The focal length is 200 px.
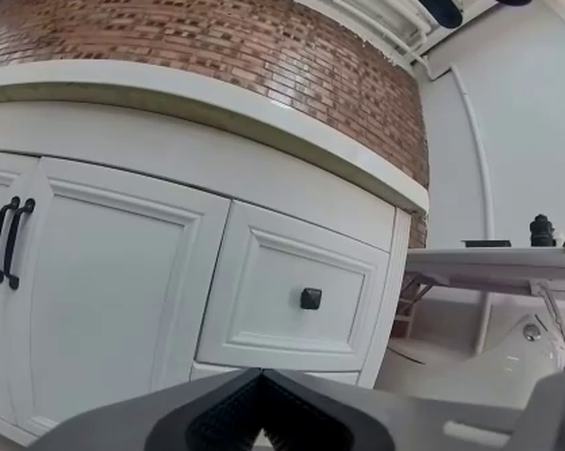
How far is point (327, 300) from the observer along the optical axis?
30.0 centimetres

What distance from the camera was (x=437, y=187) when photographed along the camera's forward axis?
123.8 cm

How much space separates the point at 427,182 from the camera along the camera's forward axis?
1274mm

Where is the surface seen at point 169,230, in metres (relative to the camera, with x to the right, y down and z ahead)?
(-0.139, 0.002, 0.230)

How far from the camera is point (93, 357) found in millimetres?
159

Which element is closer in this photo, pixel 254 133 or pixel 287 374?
pixel 287 374

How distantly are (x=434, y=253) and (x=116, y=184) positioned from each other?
0.739 meters

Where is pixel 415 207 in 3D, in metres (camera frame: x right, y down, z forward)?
(0.257, -0.043, 0.375)

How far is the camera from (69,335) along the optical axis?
152 millimetres

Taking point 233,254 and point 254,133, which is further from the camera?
point 254,133

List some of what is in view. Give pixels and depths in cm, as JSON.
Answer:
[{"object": "cabinet", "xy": [118, 289], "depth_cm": 19.3}, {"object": "point", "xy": [260, 386], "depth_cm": 8.1}]

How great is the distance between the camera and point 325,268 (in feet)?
1.000

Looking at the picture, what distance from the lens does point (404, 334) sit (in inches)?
34.95

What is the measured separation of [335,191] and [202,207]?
20.5 centimetres

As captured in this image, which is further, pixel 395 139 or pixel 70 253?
pixel 395 139

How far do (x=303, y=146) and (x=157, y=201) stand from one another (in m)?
0.210

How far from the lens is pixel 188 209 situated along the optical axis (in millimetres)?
242

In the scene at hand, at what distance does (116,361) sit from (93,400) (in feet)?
0.276
